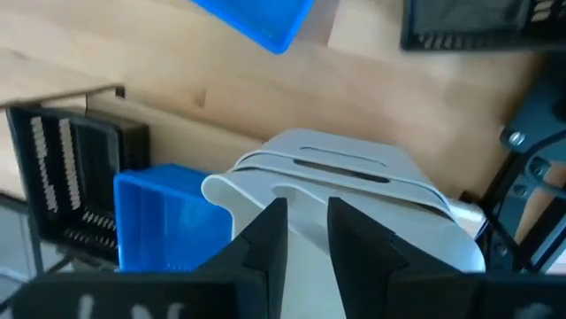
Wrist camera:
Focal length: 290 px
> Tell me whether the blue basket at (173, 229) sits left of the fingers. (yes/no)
Yes.
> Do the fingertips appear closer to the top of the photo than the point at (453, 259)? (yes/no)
Yes.
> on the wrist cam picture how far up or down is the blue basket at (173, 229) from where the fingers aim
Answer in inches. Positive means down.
6.2
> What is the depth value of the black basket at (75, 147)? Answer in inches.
13.1
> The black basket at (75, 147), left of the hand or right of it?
left
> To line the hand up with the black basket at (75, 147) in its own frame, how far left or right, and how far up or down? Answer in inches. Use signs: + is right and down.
[-10.1, 1.9]
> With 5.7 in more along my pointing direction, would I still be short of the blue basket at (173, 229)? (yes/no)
Yes.
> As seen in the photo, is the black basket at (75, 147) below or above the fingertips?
Above.
